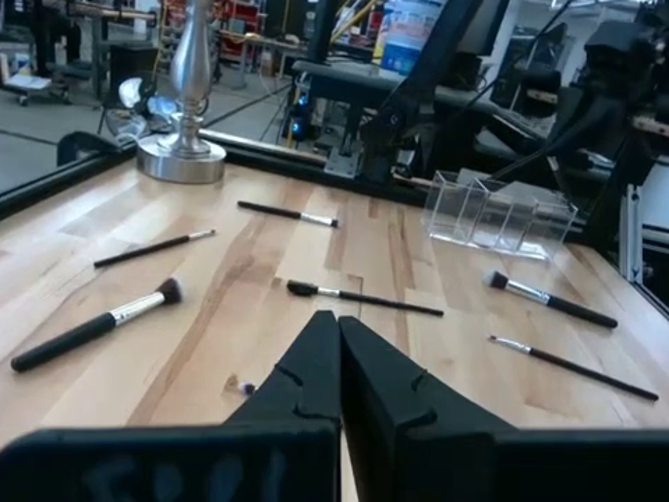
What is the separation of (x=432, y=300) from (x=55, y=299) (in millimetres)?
296

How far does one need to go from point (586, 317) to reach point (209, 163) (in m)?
0.409

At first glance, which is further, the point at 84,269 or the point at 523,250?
the point at 523,250

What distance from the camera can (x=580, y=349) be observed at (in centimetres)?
38.8

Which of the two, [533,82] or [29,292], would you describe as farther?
[533,82]

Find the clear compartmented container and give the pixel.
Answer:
[502, 219]

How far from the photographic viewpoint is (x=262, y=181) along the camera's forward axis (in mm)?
546

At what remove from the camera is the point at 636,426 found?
323mm

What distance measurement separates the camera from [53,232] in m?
0.358

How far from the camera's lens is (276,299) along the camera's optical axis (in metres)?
0.351

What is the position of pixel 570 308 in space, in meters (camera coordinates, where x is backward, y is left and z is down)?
(-0.431, -0.217, 0.054)

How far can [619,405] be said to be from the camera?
33.8cm

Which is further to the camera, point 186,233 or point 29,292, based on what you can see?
point 186,233

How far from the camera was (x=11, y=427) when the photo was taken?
0.693 feet

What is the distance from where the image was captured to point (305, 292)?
36.4cm

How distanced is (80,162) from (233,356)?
0.313 m

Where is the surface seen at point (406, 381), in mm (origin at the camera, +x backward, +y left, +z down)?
(-73, -11, 21)

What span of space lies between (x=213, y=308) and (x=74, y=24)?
3805 mm
